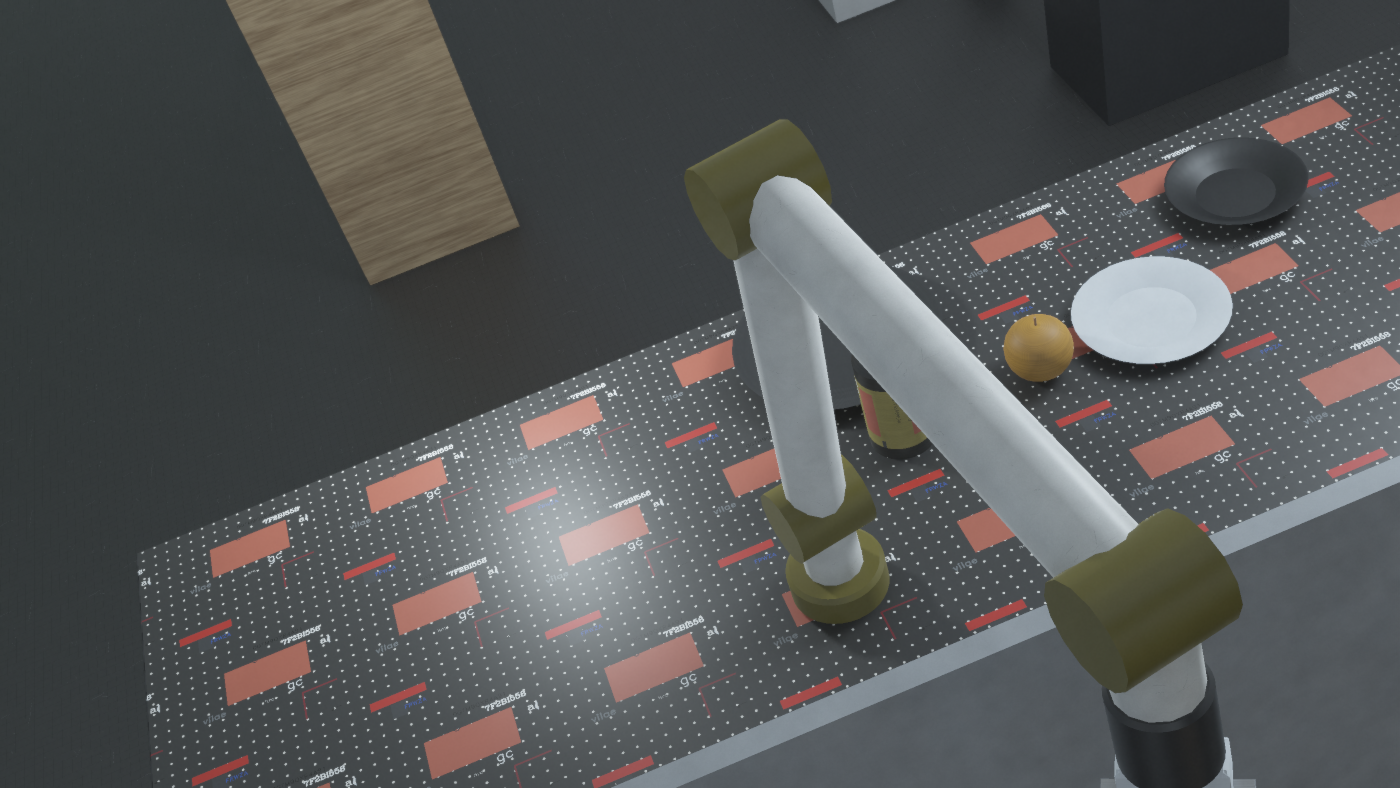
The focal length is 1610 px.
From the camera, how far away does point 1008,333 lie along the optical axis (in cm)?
157.7

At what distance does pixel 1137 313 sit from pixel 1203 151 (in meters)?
0.246

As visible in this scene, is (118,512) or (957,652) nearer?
(957,652)

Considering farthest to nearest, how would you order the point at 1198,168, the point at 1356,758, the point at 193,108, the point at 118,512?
the point at 193,108
the point at 118,512
the point at 1198,168
the point at 1356,758

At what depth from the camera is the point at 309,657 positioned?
1.566 meters

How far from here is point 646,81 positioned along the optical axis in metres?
3.696

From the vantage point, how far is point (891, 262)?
1768mm

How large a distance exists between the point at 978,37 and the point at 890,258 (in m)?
1.884

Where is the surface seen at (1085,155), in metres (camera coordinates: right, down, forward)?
(0.751, -0.465, 3.142)

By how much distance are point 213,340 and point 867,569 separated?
2300 millimetres

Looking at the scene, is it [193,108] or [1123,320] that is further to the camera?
[193,108]

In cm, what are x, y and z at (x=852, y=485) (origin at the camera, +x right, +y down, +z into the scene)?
(12.9, 7.8, 136.8)

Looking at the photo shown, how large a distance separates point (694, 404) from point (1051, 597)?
0.852 m

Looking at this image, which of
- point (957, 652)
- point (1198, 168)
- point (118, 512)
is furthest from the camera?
point (118, 512)

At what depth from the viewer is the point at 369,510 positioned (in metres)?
1.690

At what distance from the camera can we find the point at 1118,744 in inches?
35.83

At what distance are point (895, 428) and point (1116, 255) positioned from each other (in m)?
0.347

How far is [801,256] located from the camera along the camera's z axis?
40.17 inches

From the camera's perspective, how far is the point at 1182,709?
0.872 meters

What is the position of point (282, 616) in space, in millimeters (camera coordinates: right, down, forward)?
(-418, 223, 1612)

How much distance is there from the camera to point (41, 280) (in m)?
3.714

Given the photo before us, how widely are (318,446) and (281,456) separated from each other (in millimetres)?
75

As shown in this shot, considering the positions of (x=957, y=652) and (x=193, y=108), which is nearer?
(x=957, y=652)
